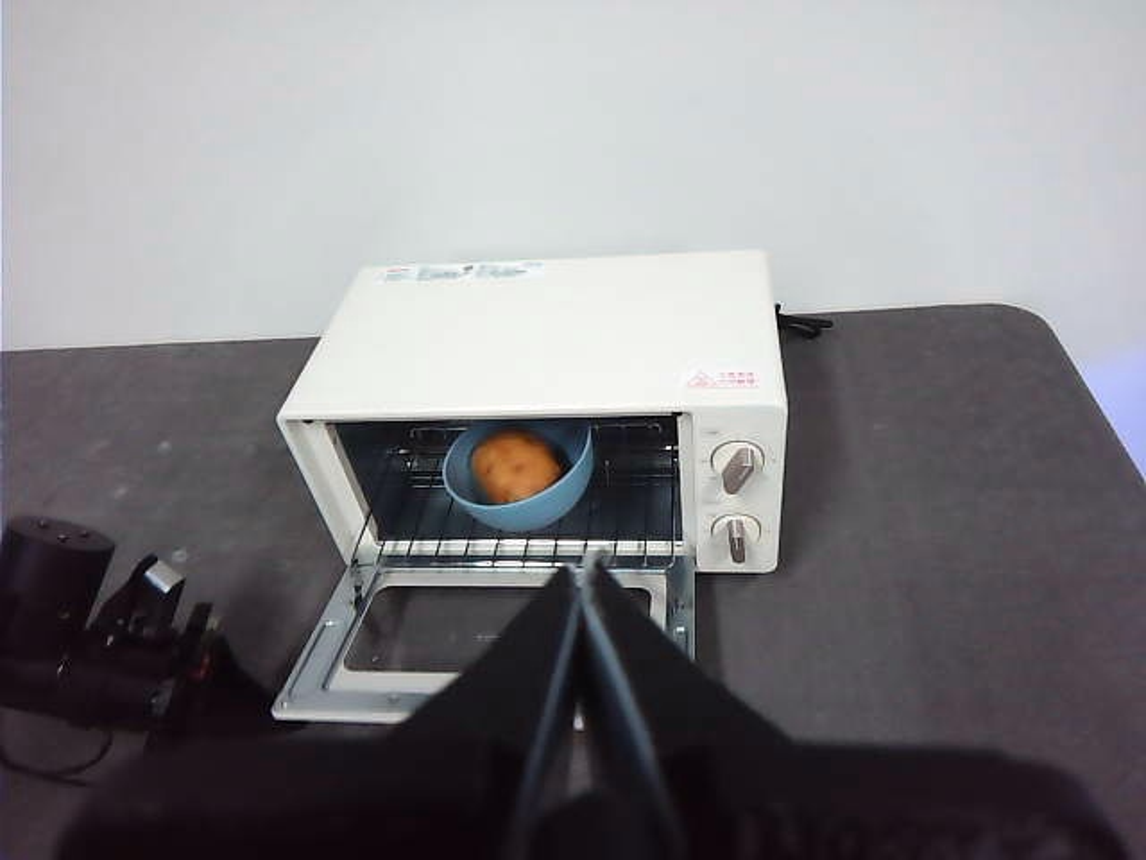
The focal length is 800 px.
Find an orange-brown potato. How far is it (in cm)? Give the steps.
Location: (518, 463)
Edge pixels: (476, 483), (550, 446)
Size in pixels = sqrt((550 - 476)^2 + (483 - 446)^2) = 83 px
Real size: about 6.3 cm
Distance from the camera = focal length * real size / size in pixels = 800 * 6.3 / 83 = 60.7 cm
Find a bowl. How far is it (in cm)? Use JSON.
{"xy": [521, 522], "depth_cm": 62.4}
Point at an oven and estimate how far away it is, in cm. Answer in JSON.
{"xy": [554, 323], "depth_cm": 62.2}
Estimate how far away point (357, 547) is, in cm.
66.7
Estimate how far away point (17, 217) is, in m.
0.924
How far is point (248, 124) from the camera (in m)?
0.842
